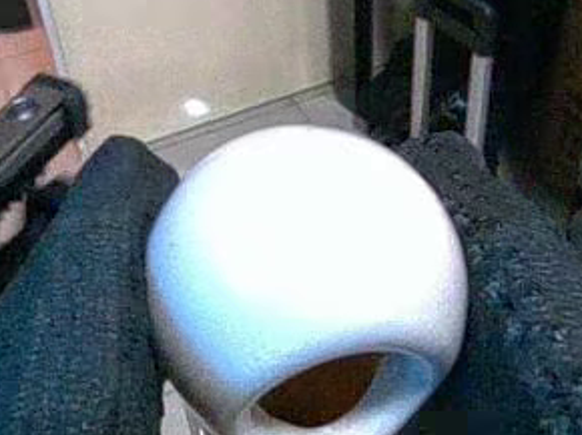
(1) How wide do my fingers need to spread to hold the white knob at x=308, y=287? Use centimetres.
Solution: 3.1 centimetres
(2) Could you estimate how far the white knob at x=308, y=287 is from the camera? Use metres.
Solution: 0.066 metres
